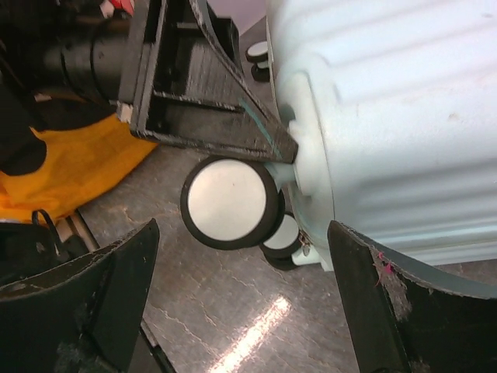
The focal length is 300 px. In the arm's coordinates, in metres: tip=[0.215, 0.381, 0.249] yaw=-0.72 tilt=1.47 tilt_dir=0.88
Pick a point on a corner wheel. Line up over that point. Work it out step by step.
Corner wheel: pixel (227, 200)
Where the gripper would land: (253, 243)
Offset right in the image ≈ -0.011 m
Offset up in the image ≈ 0.022 m
Image right, in the arm's axes = (cos(yaw), sin(yaw)) = (cos(-0.72), sin(-0.72)) = (0.752, -0.659)
Image up, in the arm's axes = (-sin(yaw), cos(yaw)) = (0.659, 0.752)
Move = offset right × image right + offset up × image up = -0.011 × (0.752, -0.659) + 0.022 × (0.659, 0.752) = (0.006, 0.024) m
Target = tip + move = (0.215, 0.381) + (0.006, 0.024) = (0.221, 0.405) m
Length of the move = √(0.006² + 0.024²) = 0.025 m
Lined up before the move (within 0.02 m)? 0.025 ≥ 0.02, so no
